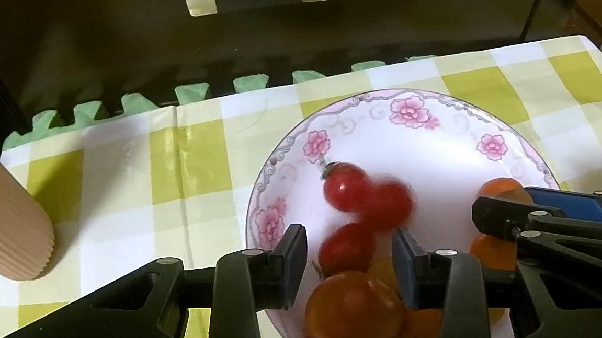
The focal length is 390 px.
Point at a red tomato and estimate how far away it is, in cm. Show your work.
Pixel: (348, 250)
Edge pixels: (318, 252), (375, 244)
Size in the image = sqrt((375 - 318)**2 + (252 - 244)**2) = 58 px
Physical size ~ 3.0 cm
Depth = focal length * physical size / size in the image = 390 * 3.0 / 58 = 20.2 cm
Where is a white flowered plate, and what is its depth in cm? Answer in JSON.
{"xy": [441, 144], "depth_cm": 25.1}
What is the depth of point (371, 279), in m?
0.16
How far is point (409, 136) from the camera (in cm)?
25.2
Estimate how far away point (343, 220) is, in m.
0.22
